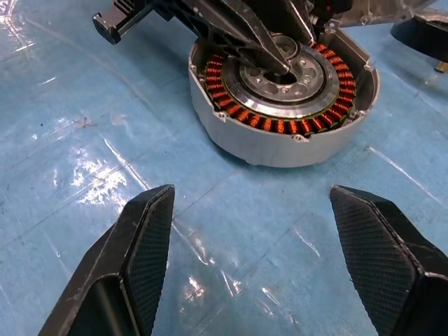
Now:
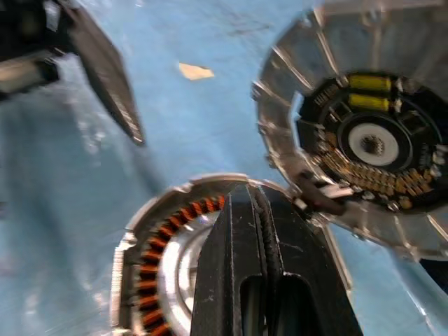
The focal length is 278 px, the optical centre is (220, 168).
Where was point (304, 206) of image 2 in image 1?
[316, 20]
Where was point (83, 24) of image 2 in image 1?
out of view
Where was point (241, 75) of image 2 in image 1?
out of view
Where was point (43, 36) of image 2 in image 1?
out of view
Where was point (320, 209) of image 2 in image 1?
[333, 13]
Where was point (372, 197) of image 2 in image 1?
out of view
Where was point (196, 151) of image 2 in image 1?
hidden
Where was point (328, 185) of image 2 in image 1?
out of view
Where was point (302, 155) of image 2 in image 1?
out of view
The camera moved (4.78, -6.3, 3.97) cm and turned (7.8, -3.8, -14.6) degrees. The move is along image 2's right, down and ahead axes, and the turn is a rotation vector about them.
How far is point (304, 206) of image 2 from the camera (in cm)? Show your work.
Match in image 1: (316, 20)
Lens distortion: small
Corrected for the turn = (316, 20) rotated by (-7.8, 3.8, 14.6) degrees = (360, 92)
Disparity in y = 92 - 206 = -114 px
Pixels from centre = 92 - 168 = -76 px
Depth = (focal length · move down - pixels from centre · move ahead) / disparity = (278 · (-6.3) - (-76) · 3.97) / (-114) = (-1751.4 - (-301.72)) / (-114) = -1449.68 / (-114) = 12.7 cm
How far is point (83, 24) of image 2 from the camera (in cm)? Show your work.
Match in image 1: out of view, so can't triangulate
Depth ≈ 12.4 cm
